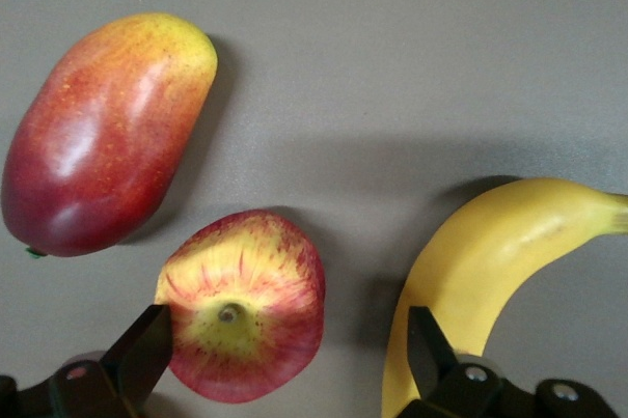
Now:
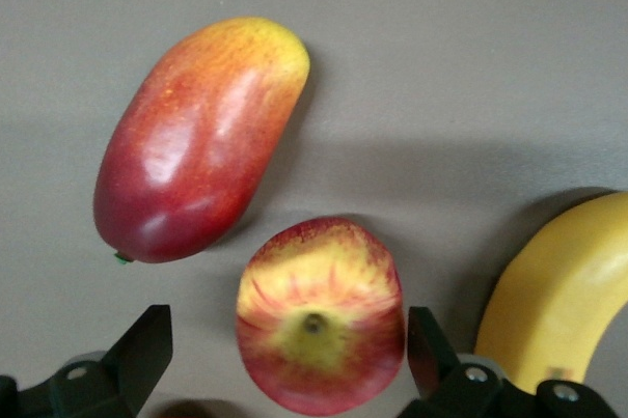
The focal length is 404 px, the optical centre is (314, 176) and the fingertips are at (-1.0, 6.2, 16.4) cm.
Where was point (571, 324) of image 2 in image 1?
[467, 307]
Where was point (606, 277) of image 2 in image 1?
[499, 261]
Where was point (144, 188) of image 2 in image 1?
[43, 181]
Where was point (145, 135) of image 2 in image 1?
[43, 129]
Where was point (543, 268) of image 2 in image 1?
[444, 255]
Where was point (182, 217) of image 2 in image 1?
[85, 210]
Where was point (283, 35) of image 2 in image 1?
[185, 31]
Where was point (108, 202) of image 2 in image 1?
[11, 197]
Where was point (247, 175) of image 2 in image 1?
[151, 168]
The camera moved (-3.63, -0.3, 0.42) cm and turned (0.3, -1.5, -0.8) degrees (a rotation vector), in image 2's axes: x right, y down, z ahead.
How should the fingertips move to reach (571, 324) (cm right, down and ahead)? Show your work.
Match in image 1: (467, 307)
Lens distortion: small
Without the rotation = (467, 307) rotated by (-0.3, 1.5, 0.8) degrees = (478, 313)
Shift in x = 478 − 571 = -93 px
Pixels from centre = 478 − 314 = 164 px
Depth = (focal length × move right − pixels from centre × move ahead) ÷ shift = (404 × (-3.63) − 164 × 0.42) ÷ (-93) = (-1466.52 − 68.88) ÷ (-93) = -1535.4 ÷ (-93) = 16.5 cm
Right of the camera = (x − centre x) × depth ÷ focal length = (571 − 314) × 16.5 ÷ 404 = 10.5 cm
Down from the camera = (y − centre y) × depth ÷ focal length = (324 − 176) × 16.5 ÷ 404 = 6.0 cm
From the fingertips = (right, down, depth) − fingertips = (10.5, 6.0, 16.5) − (-1.0, 6.2, 16.4) = (11.5, -0.2, 0.1) cm
Between the fingers? no
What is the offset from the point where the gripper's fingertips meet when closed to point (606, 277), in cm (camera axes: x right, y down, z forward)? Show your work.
Match in image 1: (499, 261)
Lens distortion: small
Without the rotation = (499, 261) rotated by (-0.3, 1.5, 0.8) degrees = (511, 267)
Shift in x = 511 − 606 = -95 px
Pixels from centre = 511 − 314 = 197 px
Depth = (focal length × move right − pixels from centre × move ahead) ÷ shift = (404 × (-3.63) − 197 × 0.42) ÷ (-95) = (-1466.52 − 82.74) ÷ (-95) = -1549.26 ÷ (-95) = 16.3 cm
Right of the camera = (x − centre x) × depth ÷ focal length = (606 − 314) × 16.3 ÷ 404 = 11.8 cm
Down from the camera = (y − centre y) × depth ÷ focal length = (277 − 176) × 16.3 ÷ 404 = 4.1 cm
From the fingertips = (right, down, depth) − fingertips = (11.8, 4.1, 16.3) − (-1.0, 6.2, 16.4) = (12.8, -2.1, -0.1) cm
Between the fingers? no
